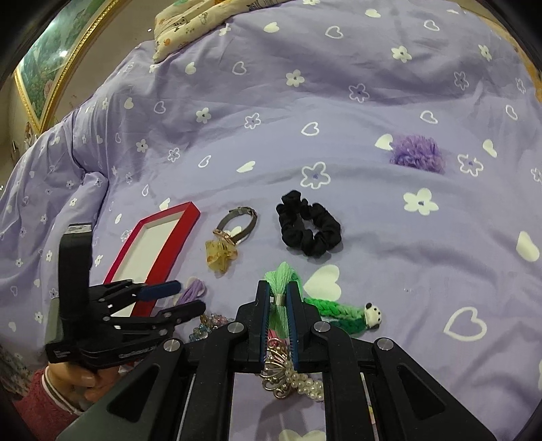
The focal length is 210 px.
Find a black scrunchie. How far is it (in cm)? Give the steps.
Pixel: (298, 237)
Endpoints: (294, 248), (320, 204)
Size in pixels = sqrt((320 - 294)^2 + (248 - 204)^2) = 51 px
Physical size ≈ 5.4 cm
Distance = focal length * physical size / size in pixels = 210 * 5.4 / 51 = 22.2 cm
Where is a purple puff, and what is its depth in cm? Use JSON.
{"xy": [418, 152], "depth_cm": 20.3}
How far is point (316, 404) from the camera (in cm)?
11.4
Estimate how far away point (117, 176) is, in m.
0.606
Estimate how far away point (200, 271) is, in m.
0.262
